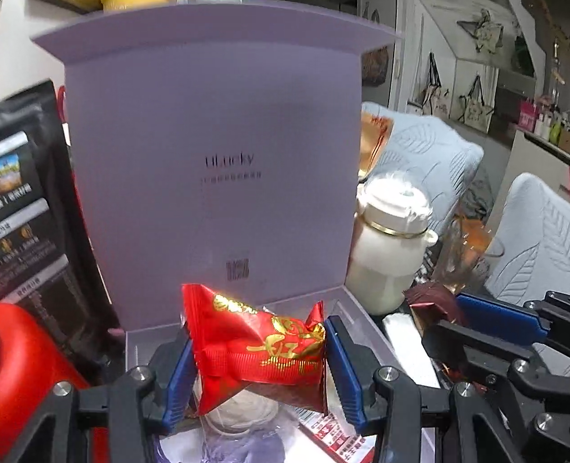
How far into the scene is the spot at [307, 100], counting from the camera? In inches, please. 7.3 inches
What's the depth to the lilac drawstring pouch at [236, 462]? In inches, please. 5.6 inches
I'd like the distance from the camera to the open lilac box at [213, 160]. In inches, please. 7.1 inches
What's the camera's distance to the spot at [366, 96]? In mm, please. 2022 millimeters
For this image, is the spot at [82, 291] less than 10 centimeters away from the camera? no
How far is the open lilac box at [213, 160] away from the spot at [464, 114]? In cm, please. 244.7 centimeters
